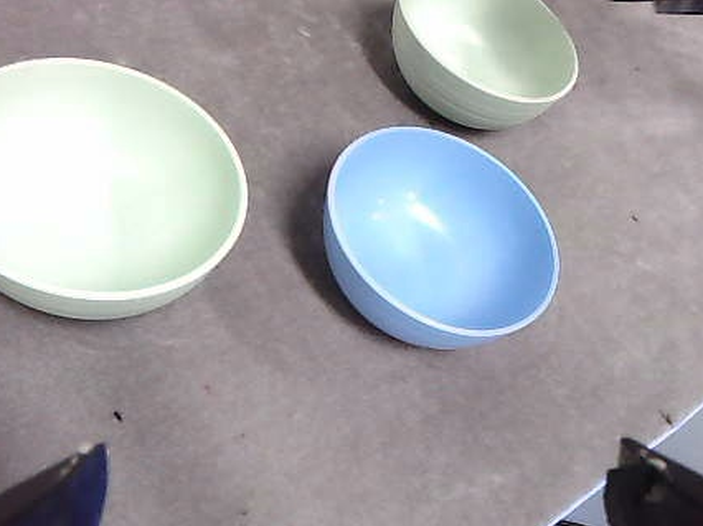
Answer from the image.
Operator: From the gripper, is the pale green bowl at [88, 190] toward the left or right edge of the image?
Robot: Left
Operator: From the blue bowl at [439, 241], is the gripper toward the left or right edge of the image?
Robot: Left
